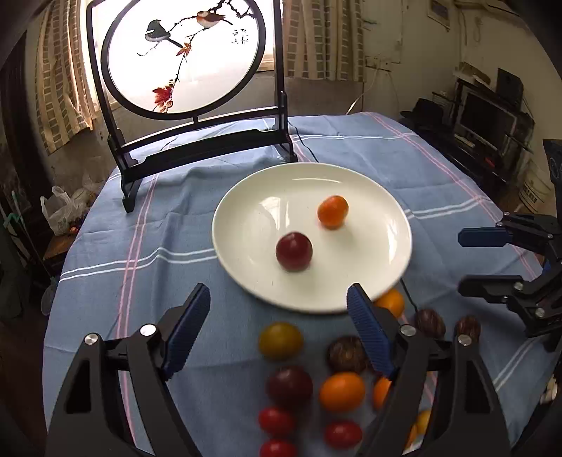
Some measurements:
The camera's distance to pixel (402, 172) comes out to 39.5 cm.
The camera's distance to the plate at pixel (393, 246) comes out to 24.5 cm.
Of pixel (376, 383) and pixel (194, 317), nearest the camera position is pixel (194, 317).
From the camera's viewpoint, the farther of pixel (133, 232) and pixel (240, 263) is pixel (133, 232).
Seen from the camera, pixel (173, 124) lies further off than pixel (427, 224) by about 61.8 cm.
